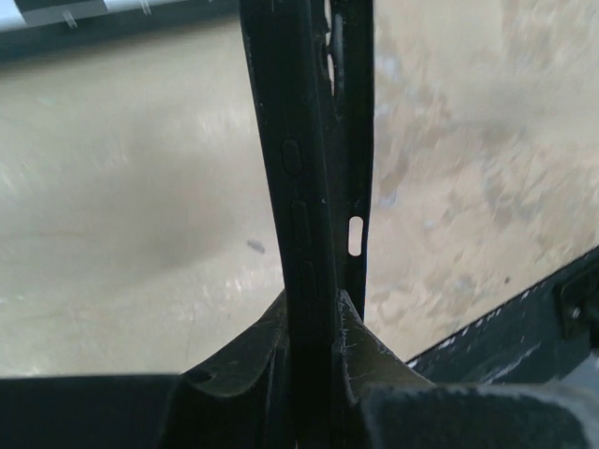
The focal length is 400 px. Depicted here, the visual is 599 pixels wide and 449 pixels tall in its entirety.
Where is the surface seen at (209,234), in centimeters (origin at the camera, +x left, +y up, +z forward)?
(5.5, -0.6, 25.7)

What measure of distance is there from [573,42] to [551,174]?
0.139 metres

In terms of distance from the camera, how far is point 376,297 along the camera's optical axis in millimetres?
316

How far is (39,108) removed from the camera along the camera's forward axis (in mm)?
216

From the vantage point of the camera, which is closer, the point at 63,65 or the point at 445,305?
the point at 63,65

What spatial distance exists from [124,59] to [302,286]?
202mm

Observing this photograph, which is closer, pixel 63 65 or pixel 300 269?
pixel 300 269

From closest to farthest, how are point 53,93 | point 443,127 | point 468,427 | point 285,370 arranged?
1. point 468,427
2. point 285,370
3. point 53,93
4. point 443,127

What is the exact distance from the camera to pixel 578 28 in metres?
0.393

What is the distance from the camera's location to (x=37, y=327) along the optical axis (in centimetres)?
22.5

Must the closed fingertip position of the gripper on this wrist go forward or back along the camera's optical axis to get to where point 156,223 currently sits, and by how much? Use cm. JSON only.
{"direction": "forward", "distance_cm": 9.6}

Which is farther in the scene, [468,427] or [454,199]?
[454,199]

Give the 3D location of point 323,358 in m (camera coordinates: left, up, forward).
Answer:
(-0.005, -0.029, 0.086)

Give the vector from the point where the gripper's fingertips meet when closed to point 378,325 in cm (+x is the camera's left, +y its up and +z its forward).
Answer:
(-5.8, -5.6, 17.2)

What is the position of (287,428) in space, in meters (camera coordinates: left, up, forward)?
(0.002, -0.041, 0.080)

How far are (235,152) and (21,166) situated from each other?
0.110 m

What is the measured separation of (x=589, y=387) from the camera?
0.454m

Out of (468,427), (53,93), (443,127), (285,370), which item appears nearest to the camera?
(468,427)

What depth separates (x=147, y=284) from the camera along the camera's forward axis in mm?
245

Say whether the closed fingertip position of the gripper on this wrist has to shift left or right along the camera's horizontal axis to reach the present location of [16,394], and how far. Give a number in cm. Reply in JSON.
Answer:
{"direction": "left", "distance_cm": 2.9}

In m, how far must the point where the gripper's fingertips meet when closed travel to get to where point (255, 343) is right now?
0.059

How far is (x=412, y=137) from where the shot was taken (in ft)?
1.034

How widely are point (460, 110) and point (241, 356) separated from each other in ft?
1.045

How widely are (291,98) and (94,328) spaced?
0.721 ft

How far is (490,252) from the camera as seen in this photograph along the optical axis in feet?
1.206

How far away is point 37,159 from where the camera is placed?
0.218 meters

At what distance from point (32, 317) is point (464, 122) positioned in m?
0.336
